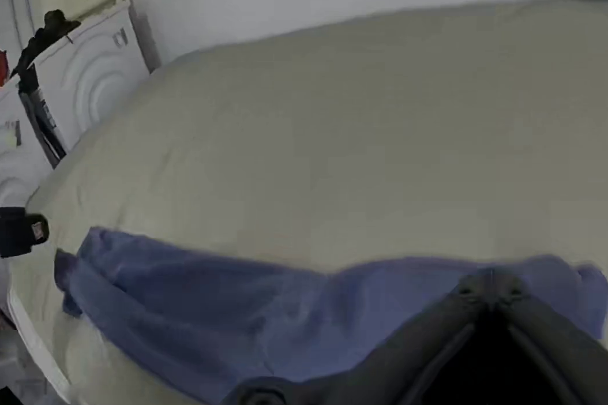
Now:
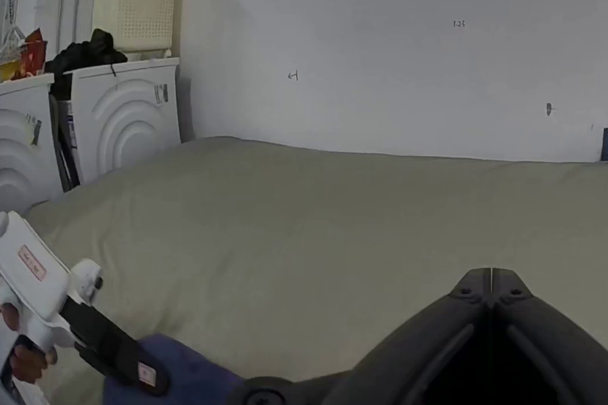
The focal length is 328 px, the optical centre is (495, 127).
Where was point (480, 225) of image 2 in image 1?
[410, 63]
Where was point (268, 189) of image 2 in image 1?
[217, 82]
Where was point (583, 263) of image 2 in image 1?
[512, 88]
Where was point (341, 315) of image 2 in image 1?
[250, 172]
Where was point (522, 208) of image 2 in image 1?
[460, 42]
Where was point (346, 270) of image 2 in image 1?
[265, 130]
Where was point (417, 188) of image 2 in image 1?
[356, 42]
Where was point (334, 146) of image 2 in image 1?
[288, 27]
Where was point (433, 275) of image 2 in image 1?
[344, 117]
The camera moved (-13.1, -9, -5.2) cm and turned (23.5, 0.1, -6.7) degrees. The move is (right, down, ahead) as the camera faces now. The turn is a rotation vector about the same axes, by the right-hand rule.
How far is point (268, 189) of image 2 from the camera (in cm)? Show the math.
In image 1: (217, 82)
Lens distortion: too large to triangulate
Depth ≈ 69.7 cm
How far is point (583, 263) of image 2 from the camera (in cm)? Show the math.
In image 1: (512, 88)
Lens distortion: too large to triangulate
Depth ≈ 52.0 cm
